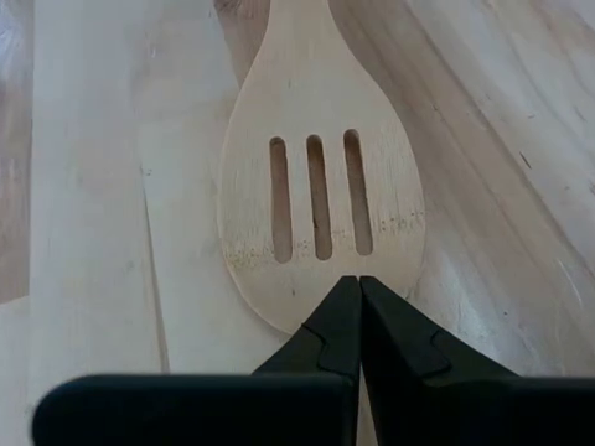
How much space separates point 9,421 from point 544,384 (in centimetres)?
12.4

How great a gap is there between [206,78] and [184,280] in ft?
0.233

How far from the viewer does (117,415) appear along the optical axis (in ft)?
0.114

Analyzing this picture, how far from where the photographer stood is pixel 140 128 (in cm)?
13.7

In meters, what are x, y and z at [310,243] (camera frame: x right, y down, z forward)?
(0.004, 0.006, 0.110)

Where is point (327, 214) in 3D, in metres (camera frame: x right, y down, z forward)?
(0.009, -0.002, 0.114)

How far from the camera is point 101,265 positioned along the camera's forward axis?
11.8 cm

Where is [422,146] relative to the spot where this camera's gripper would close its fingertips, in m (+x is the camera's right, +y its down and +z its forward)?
(0.019, -0.041, 0.006)

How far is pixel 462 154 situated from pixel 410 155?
1.4cm

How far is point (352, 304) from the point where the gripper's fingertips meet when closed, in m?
0.026

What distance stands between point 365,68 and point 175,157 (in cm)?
6.7

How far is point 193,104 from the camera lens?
0.448ft

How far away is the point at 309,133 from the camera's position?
4.81 inches

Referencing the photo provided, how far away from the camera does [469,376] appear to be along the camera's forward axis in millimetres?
55

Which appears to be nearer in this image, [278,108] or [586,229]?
[586,229]

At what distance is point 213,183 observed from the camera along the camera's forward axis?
122 millimetres

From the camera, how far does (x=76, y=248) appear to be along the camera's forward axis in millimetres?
122

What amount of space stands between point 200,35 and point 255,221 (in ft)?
0.264

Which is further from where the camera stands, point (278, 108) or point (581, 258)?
point (278, 108)

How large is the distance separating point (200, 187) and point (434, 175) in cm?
6.8

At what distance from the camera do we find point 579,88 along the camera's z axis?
0.376 ft

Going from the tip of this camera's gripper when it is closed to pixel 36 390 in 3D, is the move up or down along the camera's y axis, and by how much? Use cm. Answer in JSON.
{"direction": "down", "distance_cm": 2.5}

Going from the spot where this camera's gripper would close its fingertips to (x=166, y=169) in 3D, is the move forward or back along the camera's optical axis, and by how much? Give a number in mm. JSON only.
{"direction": "forward", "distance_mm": 19}

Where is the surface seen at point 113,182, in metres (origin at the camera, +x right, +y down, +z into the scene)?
(-0.057, -0.013, 0.129)

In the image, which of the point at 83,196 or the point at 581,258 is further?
the point at 83,196
